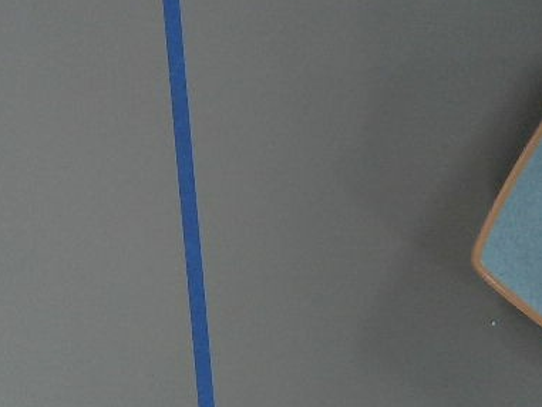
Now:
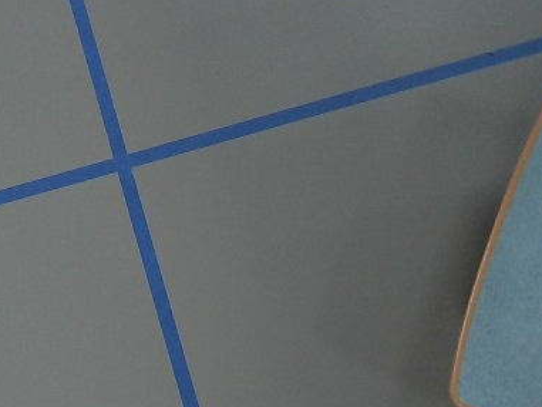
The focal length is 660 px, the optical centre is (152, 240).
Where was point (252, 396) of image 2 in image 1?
[255, 229]
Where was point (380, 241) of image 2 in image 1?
[427, 93]
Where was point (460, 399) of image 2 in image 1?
[481, 262]
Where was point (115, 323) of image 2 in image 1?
[126, 126]
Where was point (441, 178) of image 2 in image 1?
[509, 38]
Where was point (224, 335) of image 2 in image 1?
[239, 160]
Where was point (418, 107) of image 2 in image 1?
out of view
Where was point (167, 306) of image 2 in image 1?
[185, 118]
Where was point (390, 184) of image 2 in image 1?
[453, 32]
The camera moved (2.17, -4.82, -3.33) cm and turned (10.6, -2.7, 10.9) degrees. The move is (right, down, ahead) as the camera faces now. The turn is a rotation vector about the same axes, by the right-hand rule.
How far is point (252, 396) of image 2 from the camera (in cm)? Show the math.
In image 1: (255, 229)
Lens distortion: small
With the camera's turn undone = (255, 229) rotated by (-10.6, 2.7, -10.9) degrees = (296, 329)
Parallax in y = 329 - 396 = -67 px
Pixels from centre = 329 - 240 = 89 px
Depth = (focal length × move down - pixels from centre × move ahead) / parallax = (660 × (-4.82) - 89 × (-3.33)) / (-67) = (-3181.2 - (-296.37)) / (-67) = -2884.83 / (-67) = 43.1 cm
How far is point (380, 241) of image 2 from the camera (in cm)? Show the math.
In image 1: (427, 93)
Lens distortion: small
With the camera's turn undone = (427, 93) rotated by (-10.6, 2.7, -10.9) degrees = (434, 164)
Parallax in y = 164 - 241 = -77 px
Pixels from centre = 164 - 240 = -76 px
Depth = (focal length × move down - pixels from centre × move ahead) / parallax = (660 × (-4.82) - (-76) × (-3.33)) / (-77) = (-3181.2 - 253.08) / (-77) = -3434.28 / (-77) = 44.6 cm
